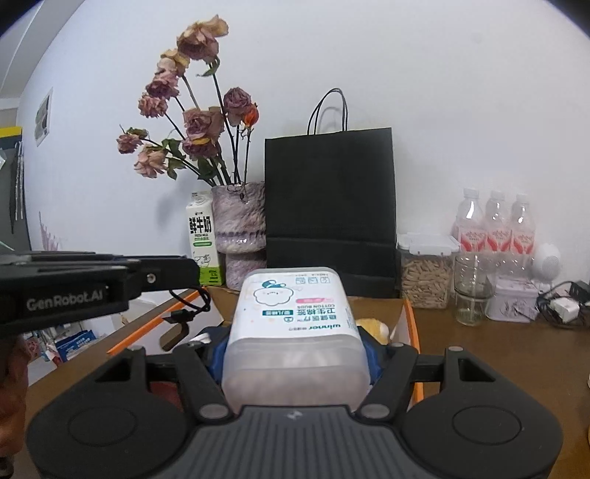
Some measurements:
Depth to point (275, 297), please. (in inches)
approximately 5.0 inches
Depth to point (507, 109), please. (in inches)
approximately 14.7 inches
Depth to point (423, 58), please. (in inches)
approximately 16.1 inches
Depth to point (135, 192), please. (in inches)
approximately 32.7 inches
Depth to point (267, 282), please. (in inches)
approximately 5.5 inches
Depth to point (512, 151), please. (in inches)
approximately 15.8 inches
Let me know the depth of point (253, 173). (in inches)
approximately 25.2 inches
